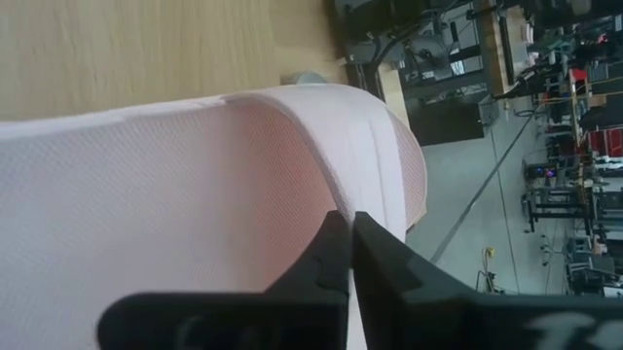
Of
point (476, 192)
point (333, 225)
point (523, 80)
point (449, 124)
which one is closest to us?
point (333, 225)

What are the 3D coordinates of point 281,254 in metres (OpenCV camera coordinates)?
(-0.015, 0.042, 0.164)

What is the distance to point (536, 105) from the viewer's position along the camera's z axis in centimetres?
535.3

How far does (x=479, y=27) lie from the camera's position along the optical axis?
150.8 centimetres

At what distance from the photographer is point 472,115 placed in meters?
2.06

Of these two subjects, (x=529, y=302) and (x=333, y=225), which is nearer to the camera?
(x=529, y=302)

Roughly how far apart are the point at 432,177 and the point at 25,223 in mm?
2878

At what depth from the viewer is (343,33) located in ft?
1.67

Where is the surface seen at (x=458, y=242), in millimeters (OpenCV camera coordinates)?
(1423, 674, 3033)

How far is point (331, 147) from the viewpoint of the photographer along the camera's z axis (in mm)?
111

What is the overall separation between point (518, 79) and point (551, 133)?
4574 mm

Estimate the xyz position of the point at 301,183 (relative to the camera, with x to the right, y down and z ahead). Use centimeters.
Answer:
(-0.4, 0.5, 15.3)

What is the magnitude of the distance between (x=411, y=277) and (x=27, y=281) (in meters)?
0.13

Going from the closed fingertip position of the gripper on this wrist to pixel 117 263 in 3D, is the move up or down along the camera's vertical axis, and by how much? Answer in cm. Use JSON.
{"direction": "down", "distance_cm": 2.0}

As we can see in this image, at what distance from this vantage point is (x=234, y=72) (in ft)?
0.60

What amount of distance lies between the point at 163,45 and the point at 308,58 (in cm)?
32.7

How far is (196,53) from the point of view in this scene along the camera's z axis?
6.58 inches

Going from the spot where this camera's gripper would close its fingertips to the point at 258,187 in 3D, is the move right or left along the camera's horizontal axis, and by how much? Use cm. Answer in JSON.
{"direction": "left", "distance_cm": 3.7}

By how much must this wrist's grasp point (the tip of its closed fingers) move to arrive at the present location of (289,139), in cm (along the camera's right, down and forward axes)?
(-2.0, -3.4, 4.0)

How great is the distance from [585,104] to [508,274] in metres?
2.69

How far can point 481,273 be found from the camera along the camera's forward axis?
342.6cm

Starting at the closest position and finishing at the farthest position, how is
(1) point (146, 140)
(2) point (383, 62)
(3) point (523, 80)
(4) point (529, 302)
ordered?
(4) point (529, 302) → (1) point (146, 140) → (2) point (383, 62) → (3) point (523, 80)

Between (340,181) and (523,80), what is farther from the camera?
(523,80)

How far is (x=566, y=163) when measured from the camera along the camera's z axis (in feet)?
16.08

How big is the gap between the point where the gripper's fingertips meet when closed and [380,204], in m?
0.02

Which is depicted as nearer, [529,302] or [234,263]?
[529,302]
